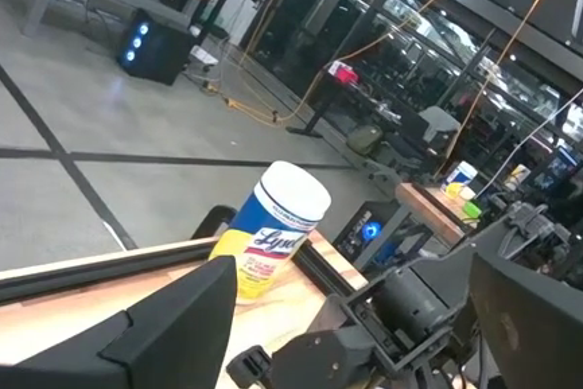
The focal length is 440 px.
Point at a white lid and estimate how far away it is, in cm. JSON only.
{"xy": [296, 190], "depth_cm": 63.0}
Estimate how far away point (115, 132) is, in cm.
268.0
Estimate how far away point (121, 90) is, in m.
3.227
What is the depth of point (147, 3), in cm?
356.3
